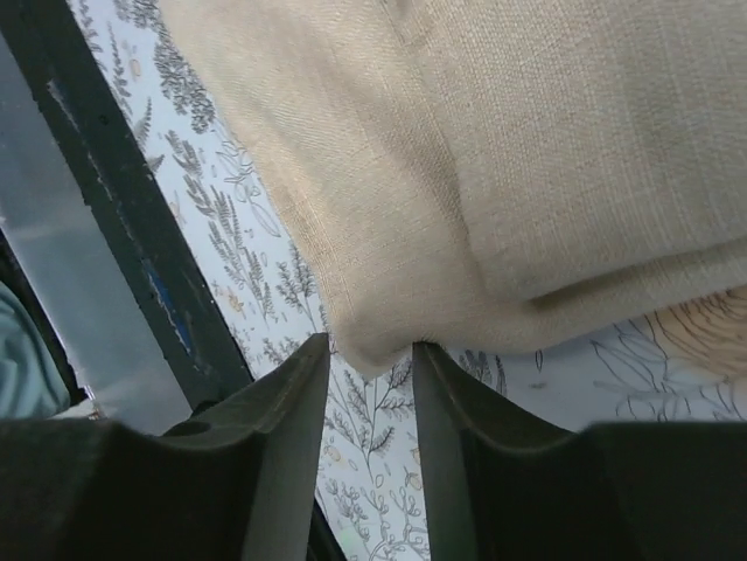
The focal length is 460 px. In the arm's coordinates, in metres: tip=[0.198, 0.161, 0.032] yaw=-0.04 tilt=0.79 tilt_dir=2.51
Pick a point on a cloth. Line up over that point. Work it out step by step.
Cloth: at (498, 175)
Where the gripper would land: (374, 341)
Offset right in the image ~ 0.036 m
Offset up in the image ~ 0.059 m
Image right, in the arm's axes = (cos(yaw), sin(yaw)) = (cos(-0.04), sin(-0.04)) = (0.999, -0.040)
Image up, in the arm's axes = (-sin(yaw), cos(yaw)) = (0.040, 0.999)
Move = offset right * image right + offset up * image up = 0.036 * (0.999, -0.040) + 0.059 * (0.040, 0.999) = (0.038, 0.058) m
Goal = tip + move = (0.198, 0.161) + (0.038, 0.058) = (0.236, 0.219) m
Distance to move = sqrt(0.038**2 + 0.058**2) = 0.069 m
Already lined up (within 0.02 m)? 0.069 >= 0.02, so no
